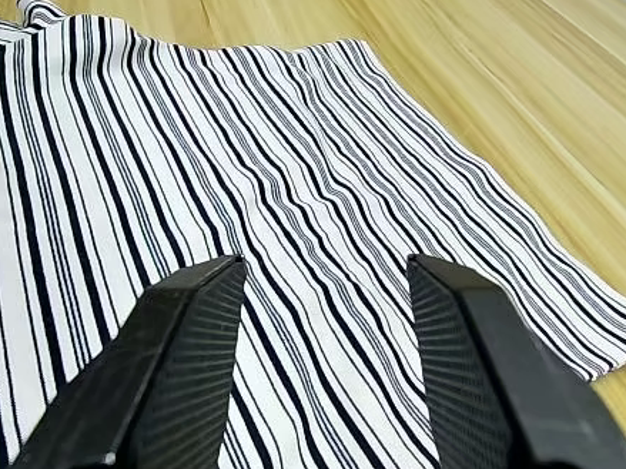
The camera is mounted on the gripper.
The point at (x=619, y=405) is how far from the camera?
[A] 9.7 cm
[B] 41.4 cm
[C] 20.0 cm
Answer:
C
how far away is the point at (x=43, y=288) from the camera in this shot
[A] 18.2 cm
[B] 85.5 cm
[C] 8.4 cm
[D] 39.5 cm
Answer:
A
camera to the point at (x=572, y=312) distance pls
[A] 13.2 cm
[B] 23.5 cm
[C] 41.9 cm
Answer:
B
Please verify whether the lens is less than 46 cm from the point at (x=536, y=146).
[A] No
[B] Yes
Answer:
B
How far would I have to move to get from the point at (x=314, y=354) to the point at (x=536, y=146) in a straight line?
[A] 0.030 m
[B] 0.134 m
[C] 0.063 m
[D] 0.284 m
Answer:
D
